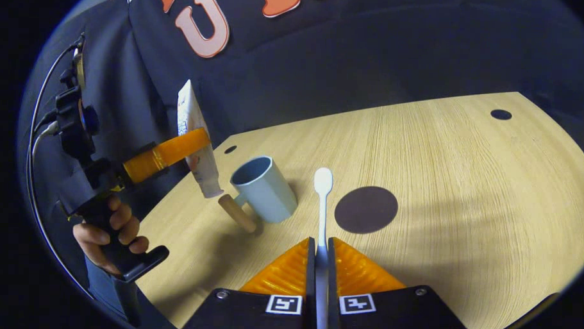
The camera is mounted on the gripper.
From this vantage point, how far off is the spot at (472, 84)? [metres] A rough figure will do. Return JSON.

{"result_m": 0.33}

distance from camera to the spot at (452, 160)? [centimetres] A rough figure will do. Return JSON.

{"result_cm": 24}

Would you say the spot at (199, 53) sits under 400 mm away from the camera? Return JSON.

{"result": false}

